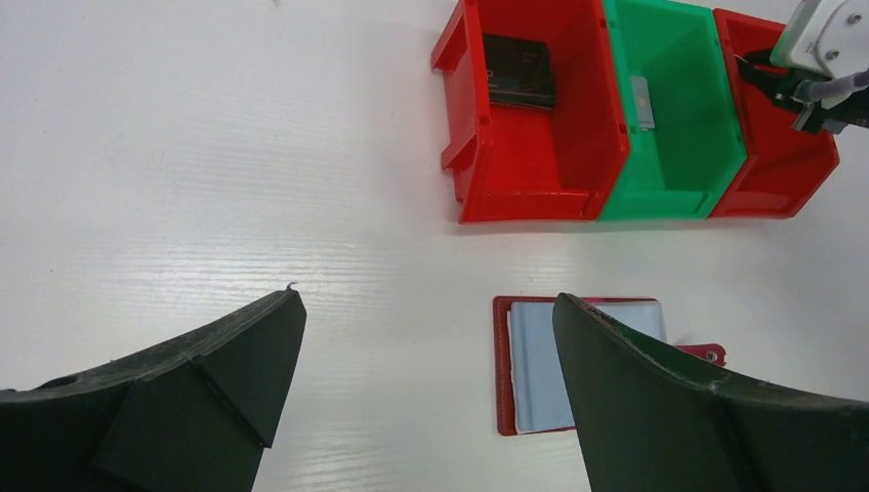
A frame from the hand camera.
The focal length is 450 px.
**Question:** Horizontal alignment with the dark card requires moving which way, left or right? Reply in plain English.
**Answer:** Right, no doubt.

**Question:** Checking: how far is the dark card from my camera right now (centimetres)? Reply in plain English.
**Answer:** About 37.9 centimetres.

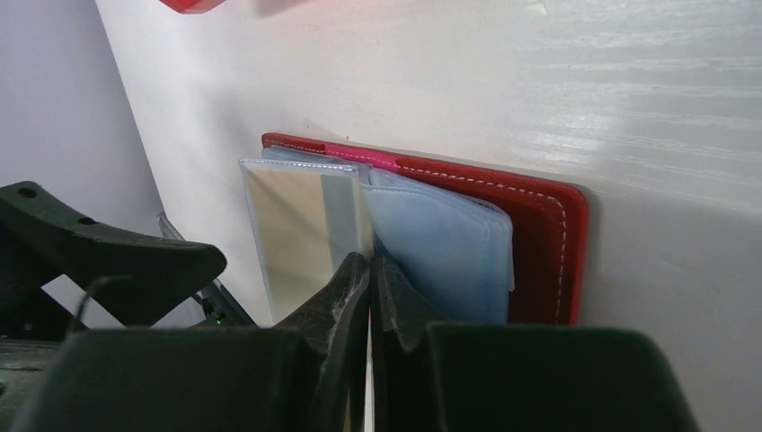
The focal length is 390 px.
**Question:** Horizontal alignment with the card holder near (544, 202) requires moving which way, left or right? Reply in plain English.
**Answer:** Right, no doubt.

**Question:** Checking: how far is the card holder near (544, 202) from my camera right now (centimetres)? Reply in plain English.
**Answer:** About 9.1 centimetres.

